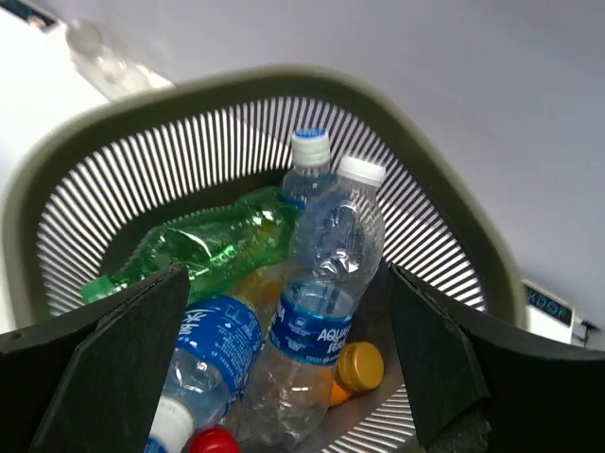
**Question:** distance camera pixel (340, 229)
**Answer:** 0.250m

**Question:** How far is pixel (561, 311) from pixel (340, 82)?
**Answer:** 0.534m

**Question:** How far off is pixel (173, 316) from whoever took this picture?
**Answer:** 0.132m

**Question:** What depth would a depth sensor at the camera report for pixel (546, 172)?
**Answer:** 0.427m

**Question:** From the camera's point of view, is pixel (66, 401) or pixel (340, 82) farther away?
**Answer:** pixel (340, 82)

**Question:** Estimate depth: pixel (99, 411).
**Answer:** 0.084m

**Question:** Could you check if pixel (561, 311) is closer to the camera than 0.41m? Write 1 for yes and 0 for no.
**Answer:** 0

